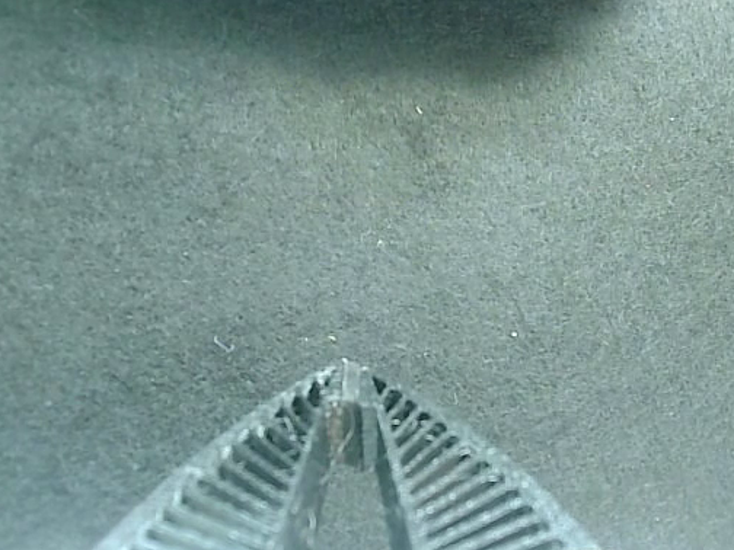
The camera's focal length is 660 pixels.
Q: What's the distance from my viewpoint to pixel x=175, y=58?
A: Depth: 167 mm.
Q: Find out if pixel x=523, y=274 is farther than 200 mm from the camera
A: no
Q: From this vantage point, how far off is pixel x=647, y=549?
A: About 164 mm.
Q: how far away is pixel x=555, y=124 from the camera in this shot
A: Approximately 186 mm.
Q: How far would I have to move to get from pixel x=331, y=143 to pixel x=37, y=5 in a straight line?
A: It comes to 78 mm.
Q: Estimate how far pixel x=523, y=274 lies from pixel x=647, y=549 in the physical scene.
A: Approximately 75 mm.
Q: Report the depth value at pixel x=331, y=143.
A: 171 mm, roughly.
